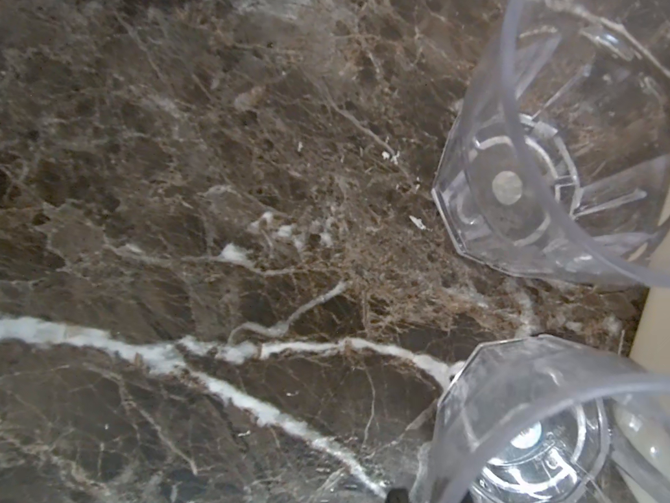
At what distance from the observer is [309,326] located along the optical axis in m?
0.17

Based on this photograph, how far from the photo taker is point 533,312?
170 mm

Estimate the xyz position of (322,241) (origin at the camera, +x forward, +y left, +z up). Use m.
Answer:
(0.171, 0.003, 0.004)

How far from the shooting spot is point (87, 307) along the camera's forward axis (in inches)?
6.56

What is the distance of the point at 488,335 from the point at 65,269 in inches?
5.96

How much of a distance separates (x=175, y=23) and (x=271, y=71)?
0.04m

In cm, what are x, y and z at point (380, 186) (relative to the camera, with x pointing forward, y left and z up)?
(17.4, -1.9, 2.4)

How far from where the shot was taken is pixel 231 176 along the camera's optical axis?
0.568ft

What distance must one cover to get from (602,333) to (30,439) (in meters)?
0.21

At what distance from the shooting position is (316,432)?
0.16 metres

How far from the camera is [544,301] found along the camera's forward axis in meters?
0.17

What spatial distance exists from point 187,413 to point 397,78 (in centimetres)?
14.1

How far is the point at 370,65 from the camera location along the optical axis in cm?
18.0

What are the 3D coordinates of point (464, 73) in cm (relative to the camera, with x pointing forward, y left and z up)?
(18.1, -5.6, 7.1)

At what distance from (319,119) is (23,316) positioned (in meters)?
0.12

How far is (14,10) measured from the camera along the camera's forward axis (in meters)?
0.18

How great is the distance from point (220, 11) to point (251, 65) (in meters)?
0.02

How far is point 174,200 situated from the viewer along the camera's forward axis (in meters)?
0.17
